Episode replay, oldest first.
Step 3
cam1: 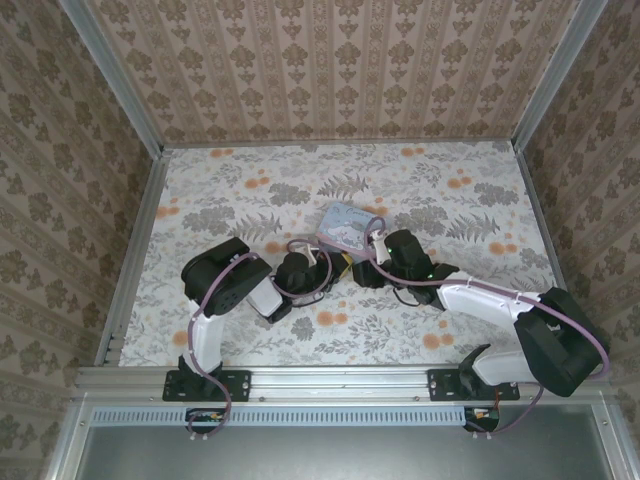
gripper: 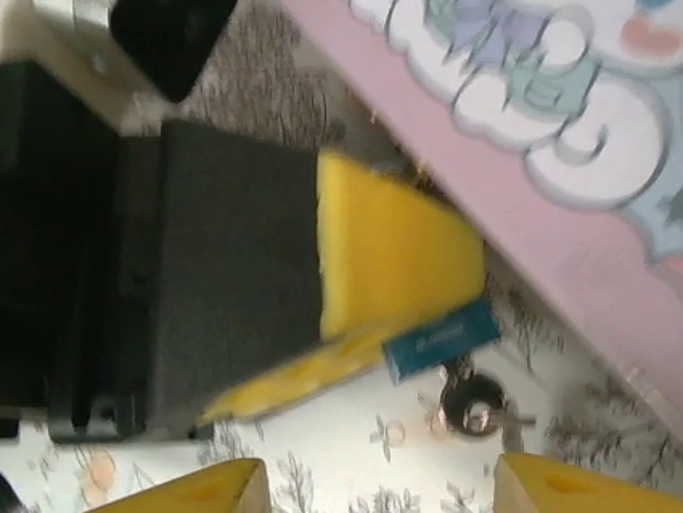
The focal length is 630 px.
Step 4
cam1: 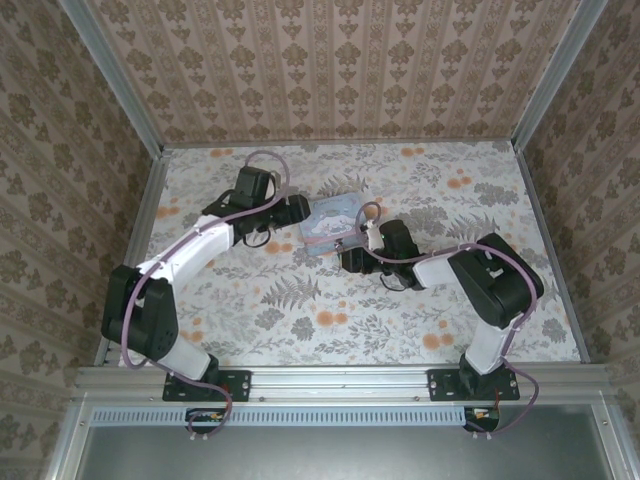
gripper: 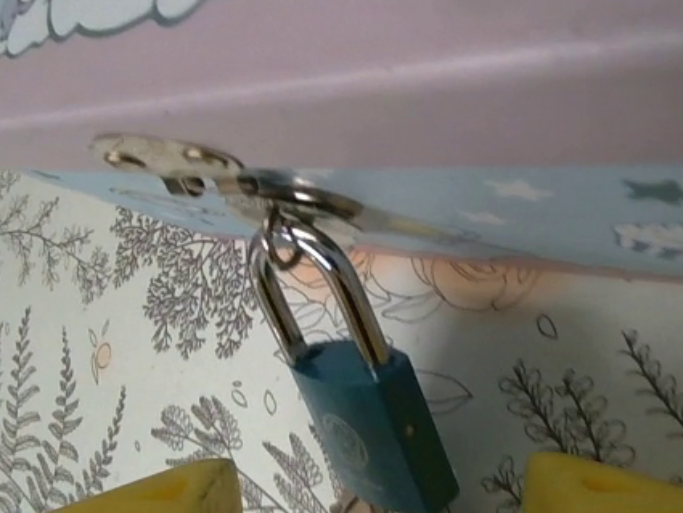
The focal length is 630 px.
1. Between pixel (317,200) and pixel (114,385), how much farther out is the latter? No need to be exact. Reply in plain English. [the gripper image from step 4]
Pixel (114,385) is farther from the camera than pixel (317,200) by 10 centimeters.
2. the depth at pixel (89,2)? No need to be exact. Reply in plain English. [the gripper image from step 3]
The depth of pixel (89,2) is 14 centimeters.
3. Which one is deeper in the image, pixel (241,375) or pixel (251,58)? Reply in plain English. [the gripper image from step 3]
Between pixel (251,58) and pixel (241,375), the one lying at greater depth is pixel (251,58).
